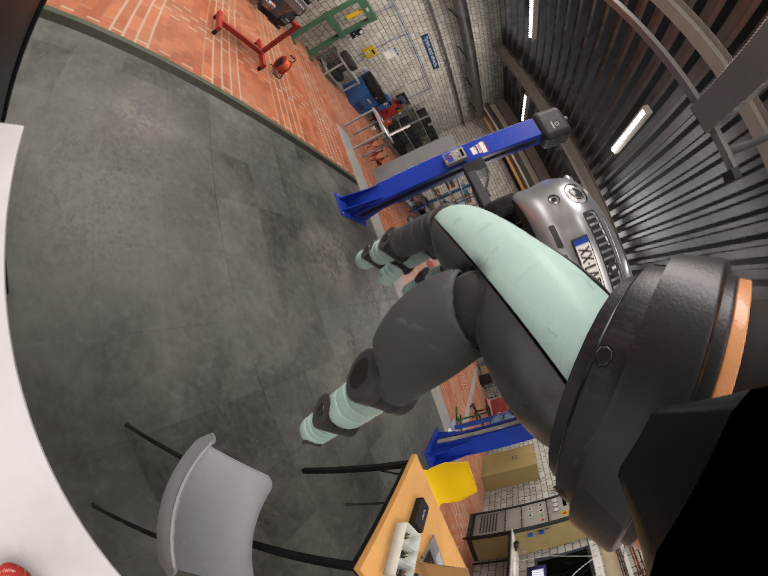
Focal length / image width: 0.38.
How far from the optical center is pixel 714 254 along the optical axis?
2302mm

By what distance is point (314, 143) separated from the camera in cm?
351.2

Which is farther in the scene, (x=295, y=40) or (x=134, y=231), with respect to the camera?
(x=295, y=40)

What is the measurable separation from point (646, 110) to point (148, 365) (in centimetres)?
581.0

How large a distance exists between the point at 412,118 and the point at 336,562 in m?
10.954

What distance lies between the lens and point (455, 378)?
6006 mm

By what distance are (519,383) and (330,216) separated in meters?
3.310

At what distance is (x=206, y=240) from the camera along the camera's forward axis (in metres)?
1.491

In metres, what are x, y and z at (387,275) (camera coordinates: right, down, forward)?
(0.002, -0.009, 0.206)

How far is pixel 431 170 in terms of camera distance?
3.335m

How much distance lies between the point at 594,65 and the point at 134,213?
644.6cm

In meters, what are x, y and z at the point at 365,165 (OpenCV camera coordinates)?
(-0.369, -2.446, 5.532)

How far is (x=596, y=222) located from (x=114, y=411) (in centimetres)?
271.9

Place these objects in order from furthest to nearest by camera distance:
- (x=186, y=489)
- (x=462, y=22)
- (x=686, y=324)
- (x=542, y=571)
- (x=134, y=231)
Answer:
1. (x=462, y=22)
2. (x=542, y=571)
3. (x=134, y=231)
4. (x=186, y=489)
5. (x=686, y=324)

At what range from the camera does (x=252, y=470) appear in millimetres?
761

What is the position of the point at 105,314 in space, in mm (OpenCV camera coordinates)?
(-1138, 108, 818)

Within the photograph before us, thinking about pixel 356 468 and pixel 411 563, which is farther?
pixel 356 468

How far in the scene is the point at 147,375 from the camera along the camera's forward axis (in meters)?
0.922

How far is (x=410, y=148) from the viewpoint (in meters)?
11.026

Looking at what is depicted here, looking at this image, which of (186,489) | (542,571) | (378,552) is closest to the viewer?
(186,489)

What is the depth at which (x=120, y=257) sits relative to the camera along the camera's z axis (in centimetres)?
94.7

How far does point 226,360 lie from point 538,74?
8.663m

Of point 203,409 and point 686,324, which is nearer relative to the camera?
point 686,324
